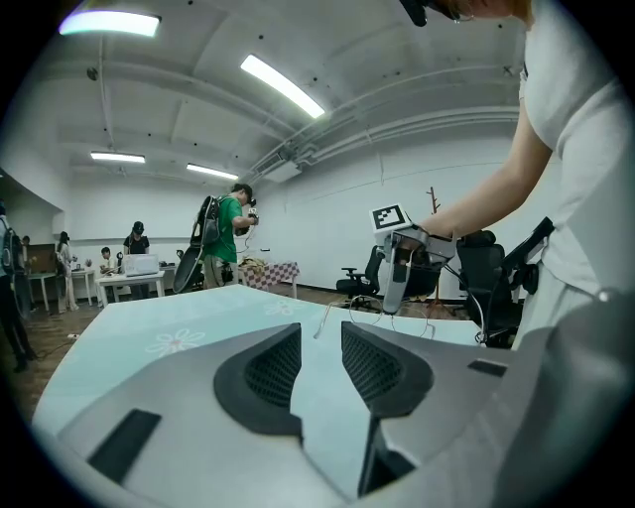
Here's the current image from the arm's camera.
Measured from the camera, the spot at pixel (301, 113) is 82.5 in away.
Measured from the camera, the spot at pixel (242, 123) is 82.4 in away.
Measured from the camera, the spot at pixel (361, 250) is 107.2 in away.
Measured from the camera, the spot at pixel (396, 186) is 92.3 in away.
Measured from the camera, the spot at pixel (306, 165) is 133.5 in away.
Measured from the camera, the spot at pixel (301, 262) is 137.2 in away.
